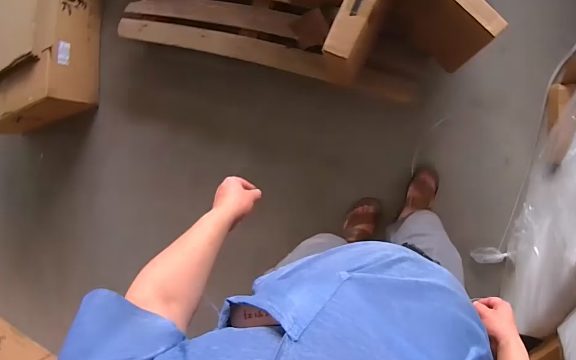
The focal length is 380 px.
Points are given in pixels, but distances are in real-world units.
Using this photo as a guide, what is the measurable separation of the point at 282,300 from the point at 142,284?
0.241 m

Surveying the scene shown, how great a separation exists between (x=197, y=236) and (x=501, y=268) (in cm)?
126.5

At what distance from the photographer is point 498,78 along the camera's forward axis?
1.238 m

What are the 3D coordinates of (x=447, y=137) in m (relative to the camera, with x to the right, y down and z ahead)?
(0.593, -0.169, 1.344)

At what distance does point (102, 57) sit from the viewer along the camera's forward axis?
1.541 meters

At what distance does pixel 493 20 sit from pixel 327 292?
0.781 m

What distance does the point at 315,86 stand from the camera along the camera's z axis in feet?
4.320

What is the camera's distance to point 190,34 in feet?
4.414

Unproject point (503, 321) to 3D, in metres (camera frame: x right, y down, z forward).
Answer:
(0.373, 0.249, 0.560)

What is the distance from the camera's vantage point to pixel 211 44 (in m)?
1.331

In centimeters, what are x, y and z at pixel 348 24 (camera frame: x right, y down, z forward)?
(12.5, -36.1, 82.2)

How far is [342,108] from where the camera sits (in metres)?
1.345

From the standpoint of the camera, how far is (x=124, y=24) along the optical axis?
4.740 feet

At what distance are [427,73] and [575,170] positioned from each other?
658mm

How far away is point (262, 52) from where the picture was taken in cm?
131.6

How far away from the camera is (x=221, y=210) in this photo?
2.092 feet
